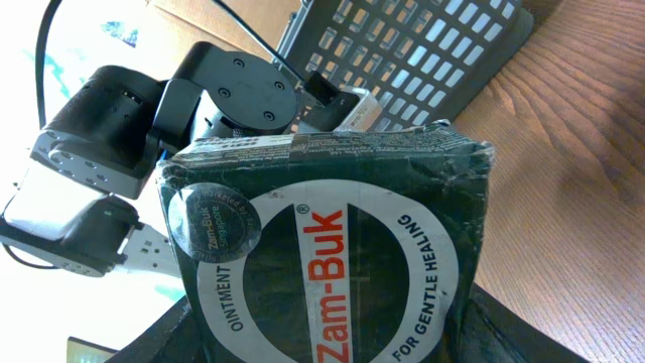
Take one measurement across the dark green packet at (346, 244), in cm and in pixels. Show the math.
True size ≈ 6.0 cm
Opposite edges: (174, 247), (481, 242)
Size in pixels = sqrt((481 - 174)^2 + (247 - 242)^2) = 307 px
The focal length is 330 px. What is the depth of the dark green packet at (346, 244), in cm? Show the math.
Distance from the camera = focal length * true size / size in pixels = 330 * 6.0 / 307 = 6.4 cm
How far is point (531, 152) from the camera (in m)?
0.352
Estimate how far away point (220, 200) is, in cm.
5.9
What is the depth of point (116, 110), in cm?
22.3
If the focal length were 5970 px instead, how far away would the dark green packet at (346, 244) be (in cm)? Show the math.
Distance from the camera = focal length * true size / size in pixels = 5970 * 6.0 / 307 = 116.7 cm
